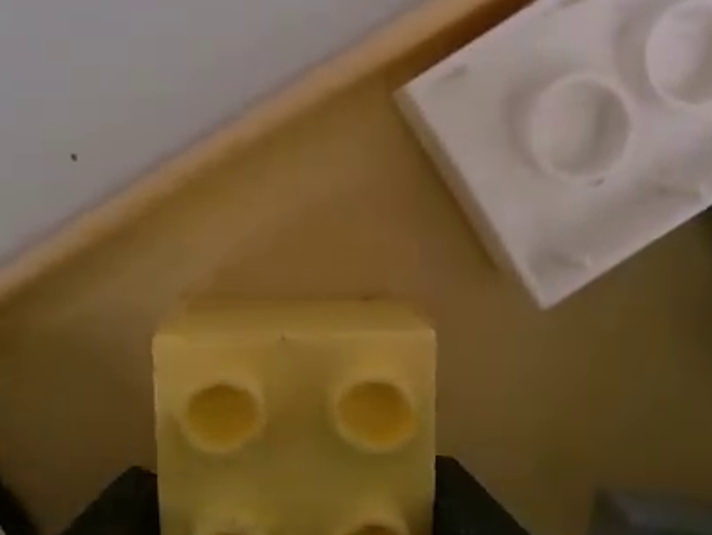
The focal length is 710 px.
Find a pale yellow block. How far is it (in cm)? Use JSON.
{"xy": [295, 405], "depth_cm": 7.9}
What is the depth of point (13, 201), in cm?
9.7
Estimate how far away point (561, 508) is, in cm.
10.4
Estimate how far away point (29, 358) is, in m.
0.10
